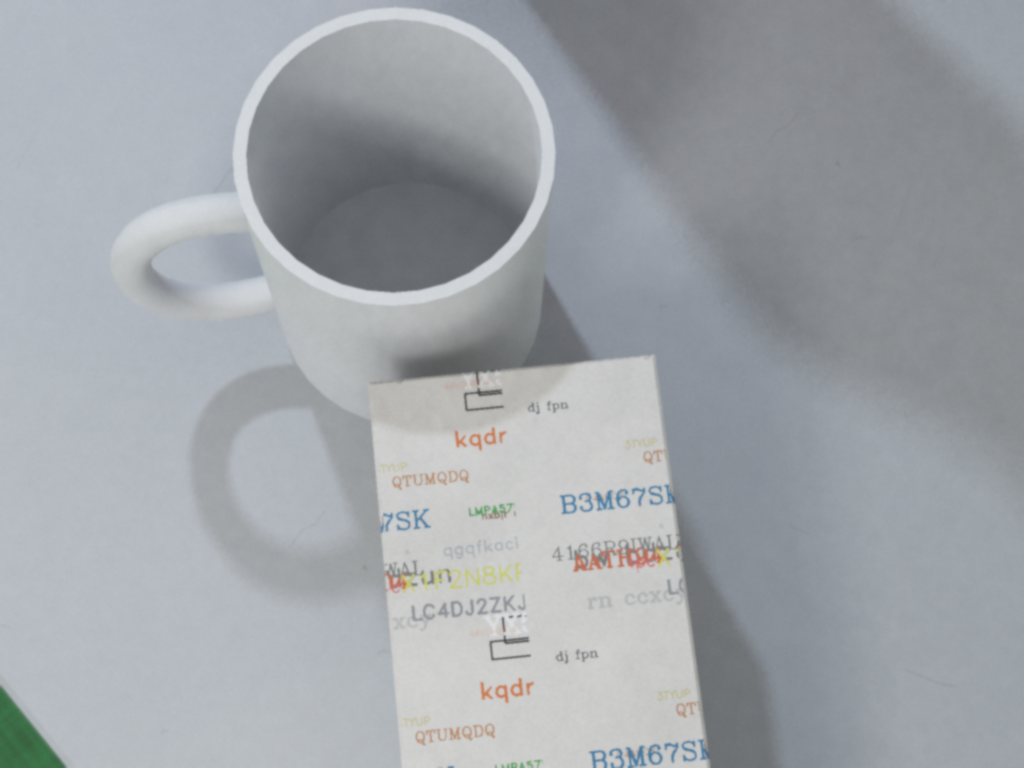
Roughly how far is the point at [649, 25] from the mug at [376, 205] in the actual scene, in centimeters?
About 9.9 cm

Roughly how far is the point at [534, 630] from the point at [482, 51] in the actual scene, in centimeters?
About 13.6 cm

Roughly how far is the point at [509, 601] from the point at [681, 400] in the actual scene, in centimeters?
About 11.6 cm

